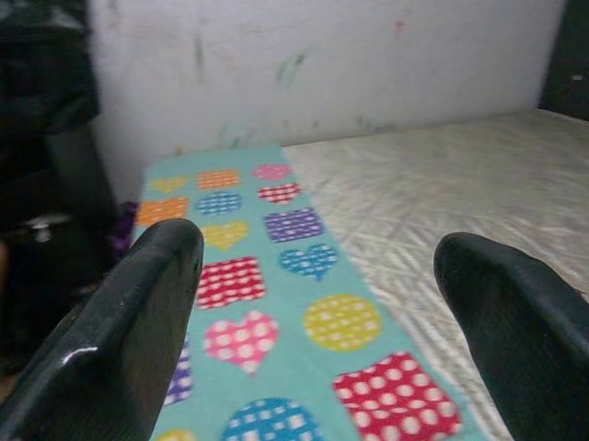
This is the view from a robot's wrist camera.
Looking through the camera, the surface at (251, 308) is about 65.3 centimeters away.
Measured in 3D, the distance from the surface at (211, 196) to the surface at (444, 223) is 59.5 centimeters.
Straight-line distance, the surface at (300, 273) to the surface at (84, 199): 66.8 centimeters.
